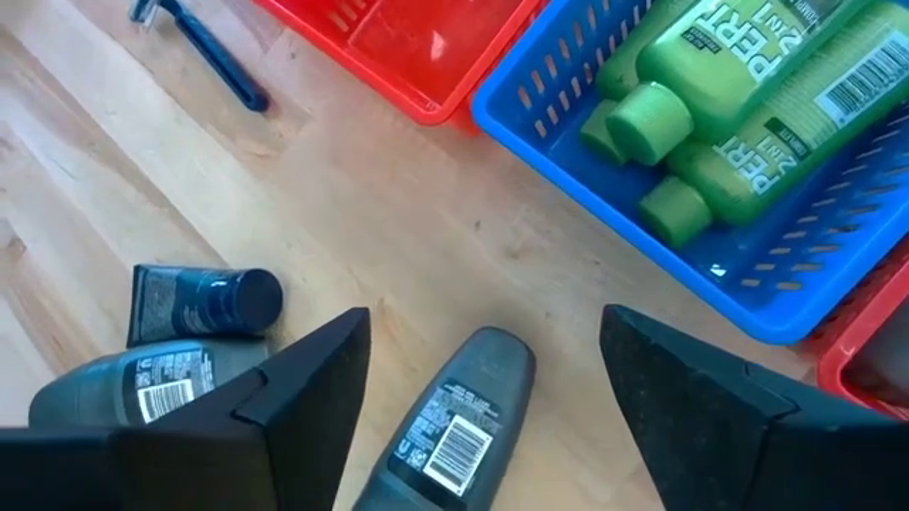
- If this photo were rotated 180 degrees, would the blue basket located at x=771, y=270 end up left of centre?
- yes
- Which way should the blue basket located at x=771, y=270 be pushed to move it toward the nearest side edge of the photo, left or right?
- right
